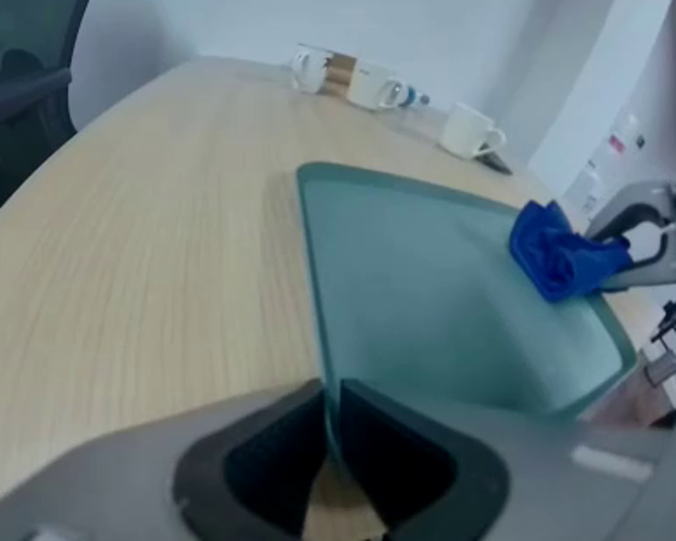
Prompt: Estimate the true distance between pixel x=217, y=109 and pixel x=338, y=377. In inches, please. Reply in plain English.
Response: A string stretched from pixel x=217, y=109 to pixel x=338, y=377 would measure 14.1 in.

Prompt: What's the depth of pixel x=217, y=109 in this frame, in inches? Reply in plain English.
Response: From the lens, pixel x=217, y=109 is about 11.6 in away.

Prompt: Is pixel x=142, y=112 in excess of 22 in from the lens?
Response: No

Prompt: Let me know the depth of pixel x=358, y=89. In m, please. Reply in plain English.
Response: Looking through the camera, pixel x=358, y=89 is about 0.473 m away.

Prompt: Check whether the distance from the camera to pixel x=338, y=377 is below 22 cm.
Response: Yes

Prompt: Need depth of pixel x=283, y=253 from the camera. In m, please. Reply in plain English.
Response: The distance from the camera to pixel x=283, y=253 is 0.160 m.

